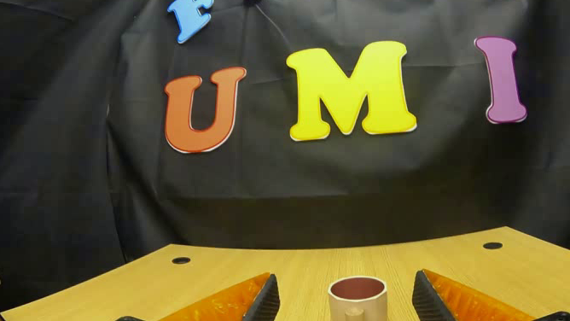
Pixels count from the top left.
Prompt: Given the beige cup at x=357, y=311 and the wooden desktop at x=539, y=270, return the one closer to the camera.
Response: The beige cup

Prompt: From where the camera stands, is point x=287, y=274 or point x=427, y=188 closer?
Response: Point x=287, y=274

Prompt: How far into the scene is point x=524, y=258, counting from the camera? Roughly is fine.
Response: Approximately 14 in

Prompt: From this vantage point, how far off is point x=530, y=4? Roughly is fine.
Response: Approximately 19 in

Prompt: How far away does point x=183, y=63 sit from the point where this was shot? Roughly is fine.
Response: Approximately 32 in

